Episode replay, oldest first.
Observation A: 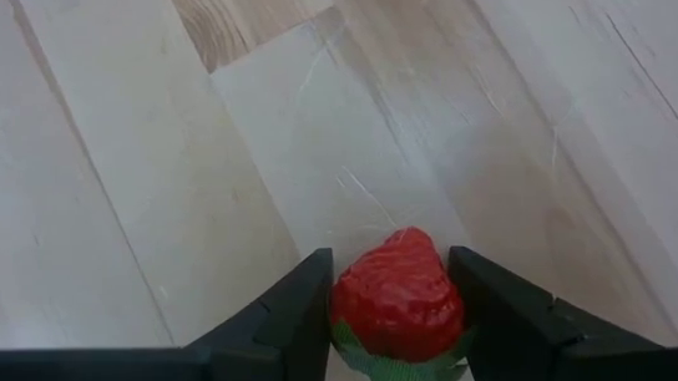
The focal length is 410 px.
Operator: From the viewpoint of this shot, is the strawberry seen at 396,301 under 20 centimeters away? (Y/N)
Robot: Y.
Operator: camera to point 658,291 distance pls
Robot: About 10.2 centimeters.
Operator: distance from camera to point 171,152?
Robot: About 12.1 centimeters.
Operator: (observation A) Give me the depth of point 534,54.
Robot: About 11.2 centimeters.
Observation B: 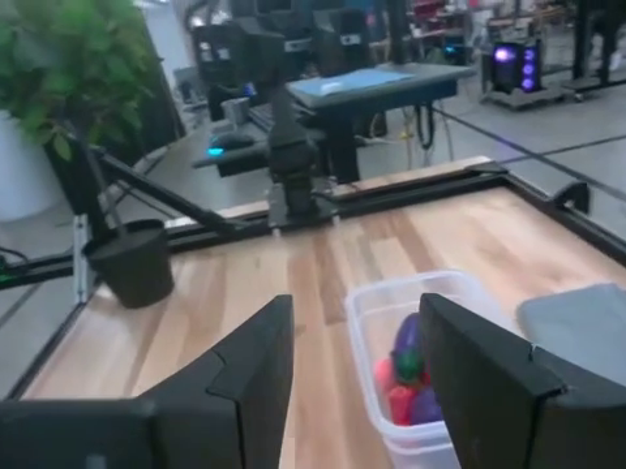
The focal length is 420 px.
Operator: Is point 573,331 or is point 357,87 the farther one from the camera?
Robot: Point 357,87.
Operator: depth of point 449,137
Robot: About 352.8 centimeters.
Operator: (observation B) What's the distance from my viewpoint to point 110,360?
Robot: About 52.0 centimeters.
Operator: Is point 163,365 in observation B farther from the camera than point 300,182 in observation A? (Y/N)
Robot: Y.
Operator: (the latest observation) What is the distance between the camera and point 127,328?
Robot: About 57.6 centimeters.
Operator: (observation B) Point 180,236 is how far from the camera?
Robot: About 79.6 centimeters.
